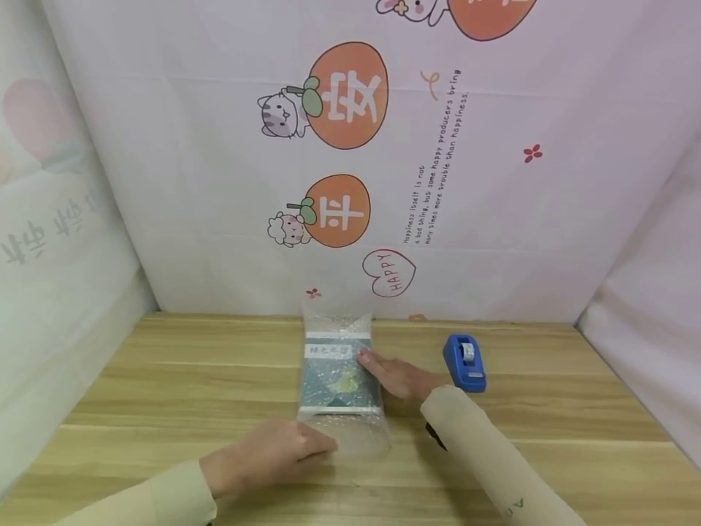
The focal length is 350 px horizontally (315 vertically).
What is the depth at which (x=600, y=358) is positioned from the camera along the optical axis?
75.4cm

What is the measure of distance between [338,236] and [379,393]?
33.0cm

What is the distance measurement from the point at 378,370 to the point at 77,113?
0.675 m

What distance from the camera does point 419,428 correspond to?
1.905 ft

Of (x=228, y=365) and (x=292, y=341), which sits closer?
(x=228, y=365)

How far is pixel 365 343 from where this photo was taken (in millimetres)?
732

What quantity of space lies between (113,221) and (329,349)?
1.672ft

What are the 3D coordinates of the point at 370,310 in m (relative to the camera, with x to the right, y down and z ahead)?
(0.045, 0.121, 0.795)

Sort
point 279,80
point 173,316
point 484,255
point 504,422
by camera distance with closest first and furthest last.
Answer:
point 279,80 < point 504,422 < point 484,255 < point 173,316

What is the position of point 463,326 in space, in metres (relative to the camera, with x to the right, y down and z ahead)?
(0.266, 0.167, 0.841)

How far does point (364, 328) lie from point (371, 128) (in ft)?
1.461

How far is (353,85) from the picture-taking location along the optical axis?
51.9 centimetres

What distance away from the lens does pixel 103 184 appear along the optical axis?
0.611 m

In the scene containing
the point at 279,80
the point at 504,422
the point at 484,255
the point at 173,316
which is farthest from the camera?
the point at 173,316

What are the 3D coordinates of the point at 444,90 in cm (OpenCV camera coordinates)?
(14.0, -28.8, 52.9)

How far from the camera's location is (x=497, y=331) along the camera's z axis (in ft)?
2.730

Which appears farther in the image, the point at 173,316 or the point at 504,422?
the point at 173,316

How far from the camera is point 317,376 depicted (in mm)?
648

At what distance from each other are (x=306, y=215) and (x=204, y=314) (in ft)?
1.280

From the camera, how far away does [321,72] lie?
19.99 inches

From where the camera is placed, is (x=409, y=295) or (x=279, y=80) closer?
(x=279, y=80)

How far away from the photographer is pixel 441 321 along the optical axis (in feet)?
2.757

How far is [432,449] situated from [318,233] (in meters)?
0.446
